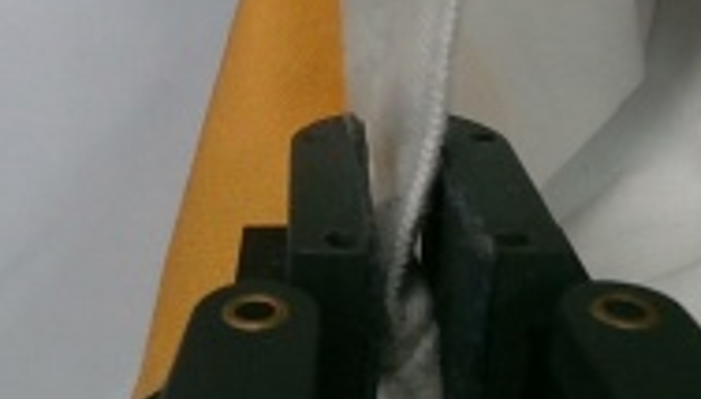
From where this photo was taken, how far away is the spot at pixel (x=576, y=91)? No need to be exact. Answer: Looks like 198 mm.
Please tell me the depth of the spot at pixel (x=512, y=274) as seen from the camera. No need to be exact. Answer: The spot at pixel (x=512, y=274) sits about 78 mm away.
distance from camera to the spot at pixel (x=303, y=393)? No need to be exact. Answer: 64 mm, roughly.
Looking at this photo, what's the depth of the spot at pixel (x=151, y=225)? No need to be exact. Answer: The spot at pixel (x=151, y=225) sits about 229 mm away.
Find out if the spot at pixel (x=311, y=132) is farther than 300 mm from the camera Answer: No.
Tell me the distance between the camera and the spot at pixel (x=676, y=132). No need to be exact. Answer: Maybe 221 mm.
